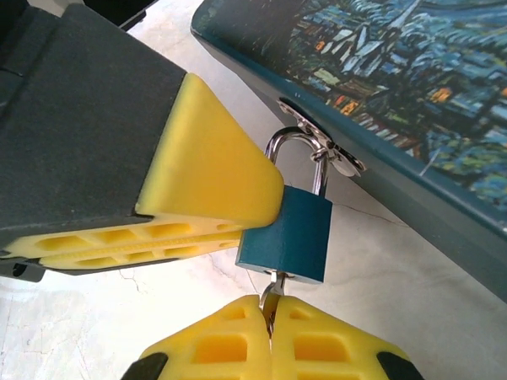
Query: Give me the side offset to the padlock, measured from the fingertips. (in millimetres) Tell me briefly.
Result: Best guess: 5 millimetres right.
Query: How far ahead of the fingertips is the padlock, measured along the gripper's pointing direction in millimetres? Tell me briefly.
Result: Around 5 millimetres forward.
Query: How far is the padlock from the tool's pointing line, up or down, in the wrist camera image in millimetres? Tell me briefly.
Result: Estimate: 20 millimetres up.
